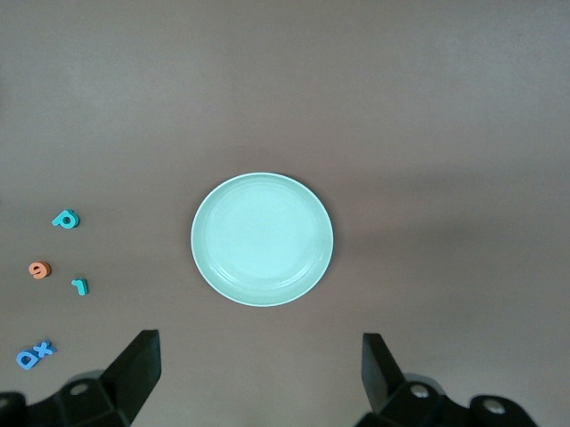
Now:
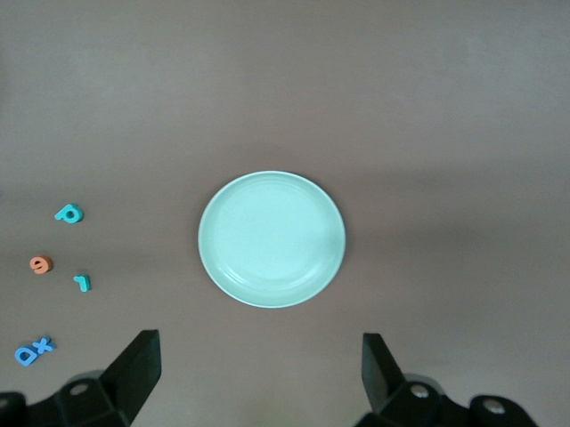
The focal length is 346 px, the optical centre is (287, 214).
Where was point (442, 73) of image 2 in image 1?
[422, 73]
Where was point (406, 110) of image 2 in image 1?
[388, 110]
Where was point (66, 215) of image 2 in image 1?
[63, 221]
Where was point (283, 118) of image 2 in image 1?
[269, 121]
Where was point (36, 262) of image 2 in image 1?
[35, 268]
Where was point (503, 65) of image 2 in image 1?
[481, 64]
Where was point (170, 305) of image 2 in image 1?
[166, 306]
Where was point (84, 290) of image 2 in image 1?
[82, 294]
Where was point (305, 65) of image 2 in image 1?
[288, 69]
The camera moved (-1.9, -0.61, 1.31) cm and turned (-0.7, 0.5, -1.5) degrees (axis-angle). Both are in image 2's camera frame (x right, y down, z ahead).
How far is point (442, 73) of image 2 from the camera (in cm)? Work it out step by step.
Same point in image 1: (422, 73)
Lens distortion: small
With the camera's turn undone = (422, 73) rotated by (0.7, -0.5, 1.5) degrees = (423, 72)
Disparity in x = 423 - 442 = -19 px
Pixels from centre = 423 - 287 = 136 px
Depth = (focal length * move right - pixels from centre * move ahead) / disparity = (346 * (-1.9) - 136 * 1.31) / (-19) = (-657.4 - 178.16) / (-19) = -835.56 / (-19) = 44.0 cm
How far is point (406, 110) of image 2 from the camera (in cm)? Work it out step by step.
Same point in image 1: (388, 110)
Lens distortion: small
With the camera's turn undone = (388, 110) rotated by (0.7, -0.5, 1.5) degrees = (388, 108)
Disparity in x = 388 - 406 = -18 px
Pixels from centre = 388 - 287 = 101 px
Depth = (focal length * move right - pixels from centre * move ahead) / disparity = (346 * (-1.9) - 101 * 1.31) / (-18) = (-657.4 - 132.31) / (-18) = -789.71 / (-18) = 43.9 cm
